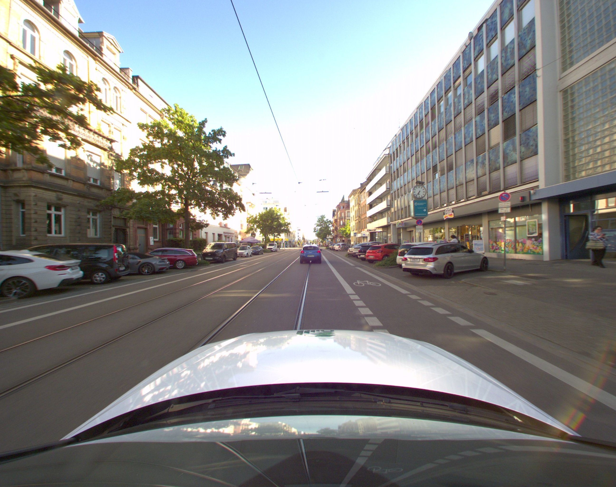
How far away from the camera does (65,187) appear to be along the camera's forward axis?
48.9ft

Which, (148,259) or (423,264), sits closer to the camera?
(423,264)

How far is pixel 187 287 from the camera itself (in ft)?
28.7

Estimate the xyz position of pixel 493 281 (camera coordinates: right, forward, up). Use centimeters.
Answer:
(627, 798, -136)

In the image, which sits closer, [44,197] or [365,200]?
[44,197]

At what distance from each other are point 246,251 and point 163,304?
25.2m

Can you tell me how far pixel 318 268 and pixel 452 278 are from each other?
713cm

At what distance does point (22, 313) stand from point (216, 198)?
12.1 metres

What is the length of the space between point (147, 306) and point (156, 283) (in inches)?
190

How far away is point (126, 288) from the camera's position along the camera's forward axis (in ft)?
29.5

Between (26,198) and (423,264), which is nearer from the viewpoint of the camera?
(423,264)

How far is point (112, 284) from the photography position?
1000 centimetres

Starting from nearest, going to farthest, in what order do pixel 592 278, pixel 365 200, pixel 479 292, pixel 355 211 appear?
pixel 479 292 < pixel 592 278 < pixel 365 200 < pixel 355 211

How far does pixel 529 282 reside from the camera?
24.9 feet

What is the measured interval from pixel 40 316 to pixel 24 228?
13.5m

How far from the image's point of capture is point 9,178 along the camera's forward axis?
13253mm

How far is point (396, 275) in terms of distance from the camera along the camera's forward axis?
10684 millimetres

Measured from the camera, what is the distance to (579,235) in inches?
478

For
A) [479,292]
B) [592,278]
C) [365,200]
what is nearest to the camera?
[479,292]

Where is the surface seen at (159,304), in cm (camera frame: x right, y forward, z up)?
(-409, 616, -165)

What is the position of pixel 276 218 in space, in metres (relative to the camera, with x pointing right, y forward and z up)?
(-7.10, 46.03, 4.74)

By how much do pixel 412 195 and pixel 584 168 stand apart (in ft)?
25.7

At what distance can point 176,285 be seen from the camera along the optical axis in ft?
30.5
